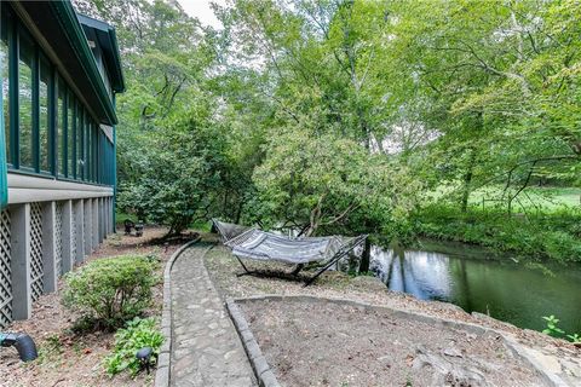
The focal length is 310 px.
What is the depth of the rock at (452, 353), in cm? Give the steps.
Endpoints: (443, 351), (463, 354)
Physical size ~ 22.5 cm
Apparent size = sqrt((463 - 443)**2 + (354 - 351)**2) = 20 px
Depth = focal length * physical size / apparent size = 310 * 22.5 / 20 = 348.8 cm
